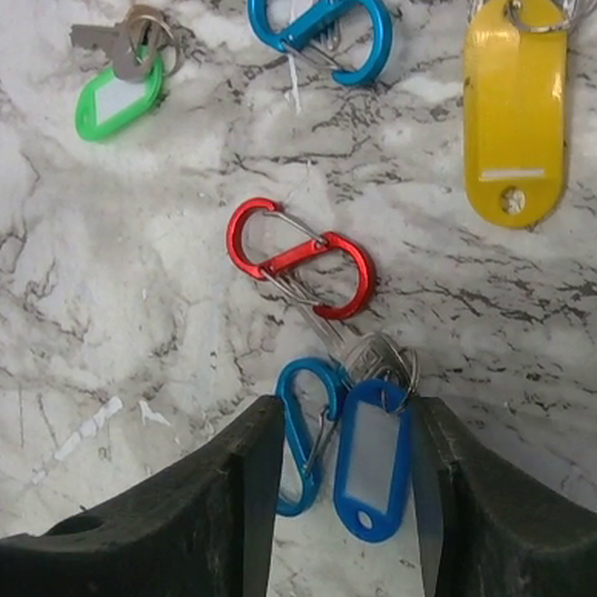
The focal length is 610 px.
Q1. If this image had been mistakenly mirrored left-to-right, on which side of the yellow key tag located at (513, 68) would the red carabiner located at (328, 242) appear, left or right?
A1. right

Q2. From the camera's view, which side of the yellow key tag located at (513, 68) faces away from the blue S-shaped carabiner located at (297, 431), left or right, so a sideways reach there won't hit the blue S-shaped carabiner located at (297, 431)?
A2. right

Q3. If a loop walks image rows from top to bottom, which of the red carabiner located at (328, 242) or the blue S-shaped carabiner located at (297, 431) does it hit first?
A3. the red carabiner

